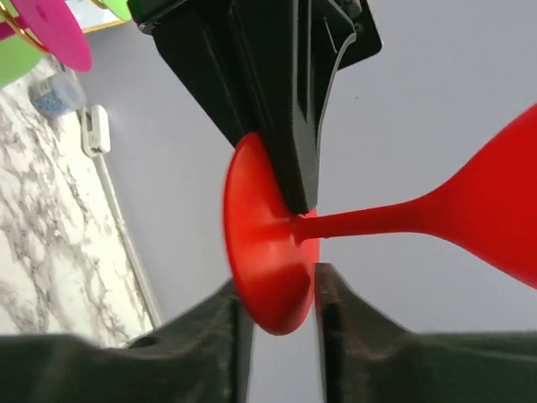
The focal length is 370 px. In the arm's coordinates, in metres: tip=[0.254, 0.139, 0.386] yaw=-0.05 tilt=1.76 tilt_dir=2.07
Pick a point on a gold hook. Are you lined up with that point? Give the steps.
Gold hook: pixel (30, 37)
Going straight down, the gripper lands at: (285, 268)
Gap right in the image ≈ -0.143 m
Gap up in the image ≈ 0.091 m
Image right, in the arm's axes = (cos(yaw), sin(yaw)) = (cos(-0.05), sin(-0.05)) = (0.999, -0.050)
Image up, in the arm's axes = (-sin(yaw), cos(yaw)) = (0.050, 0.999)
Move = gap right * image right + gap up * image up = -0.143 * (0.999, -0.050) + 0.091 * (0.050, 0.999) = (-0.138, 0.098) m
Goal = tip + move = (0.254, 0.139) + (-0.138, 0.098) = (0.116, 0.237) m
Length of the move = sqrt((-0.138)^2 + 0.098^2) = 0.169 m
Lined up (within 0.02 m)? 0.169 >= 0.02, so no
